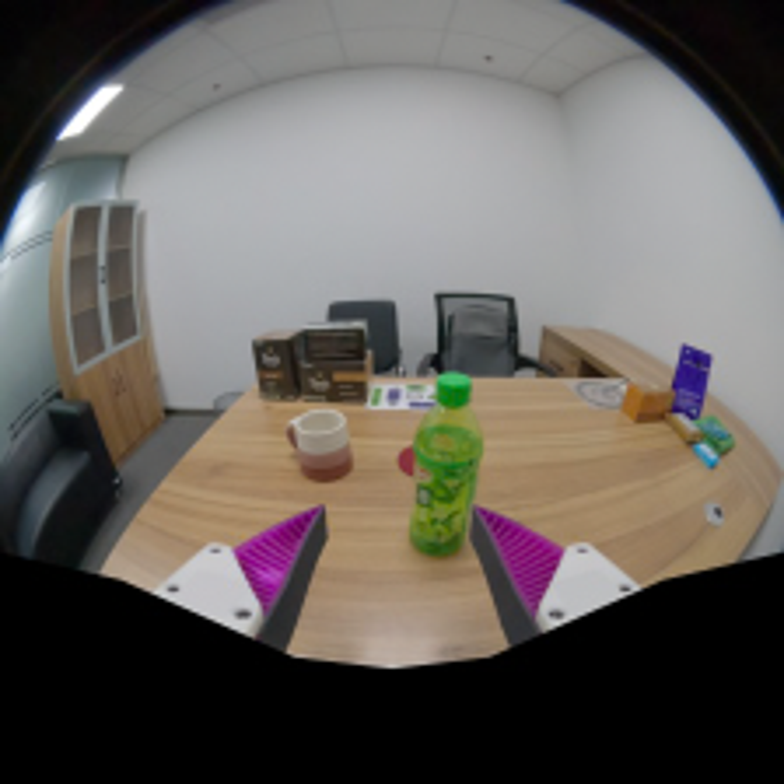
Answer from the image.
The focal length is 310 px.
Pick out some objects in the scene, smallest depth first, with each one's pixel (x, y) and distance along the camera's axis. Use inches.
- green plastic bottle: [449, 439]; 9.7 in
- white and pink mug: [320, 439]; 15.9 in
- orange box: [645, 404]; 20.2 in
- dark brown box: [337, 341]; 24.2 in
- dark brown box: [274, 351]; 24.8 in
- dark brown box: [320, 379]; 25.4 in
- wooden cabinet: [558, 351]; 53.1 in
- black mesh office chair: [477, 334]; 54.0 in
- black mesh office chair: [383, 323]; 65.1 in

